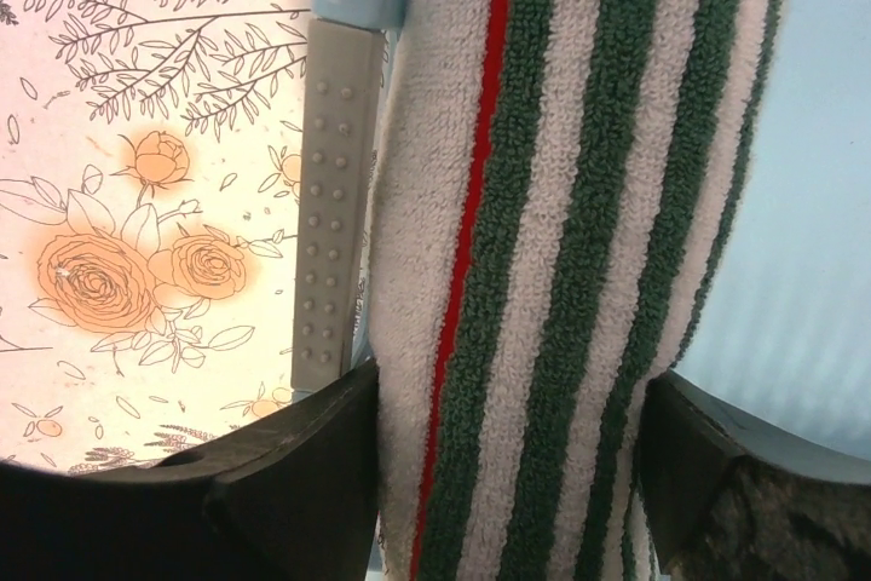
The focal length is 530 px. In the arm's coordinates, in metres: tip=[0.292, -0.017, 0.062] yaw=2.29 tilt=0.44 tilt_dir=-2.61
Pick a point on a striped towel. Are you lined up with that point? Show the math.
Striped towel: at (572, 105)
Spot straight below the gripper: (512, 357)
Error right in the picture ≈ 0.010 m
Error up in the picture ≈ 0.071 m
Picture right, in the arm's axes = (cos(yaw), sin(yaw)) = (cos(2.29), sin(2.29)) = (-0.659, 0.752)
Picture up, in the arm's axes = (-sin(yaw), cos(yaw)) = (-0.752, -0.659)
Move = error right × picture right + error up × picture up = 0.010 × (-0.659, 0.752) + 0.071 × (-0.752, -0.659) = (-0.060, -0.039) m
New position = tip + move = (0.292, -0.017) + (-0.060, -0.039) = (0.232, -0.056) m
Distance to move = √((-0.060)² + (-0.039)²) = 0.072 m
Lined up (within 0.02 m)? 0.072 ≥ 0.02, so no
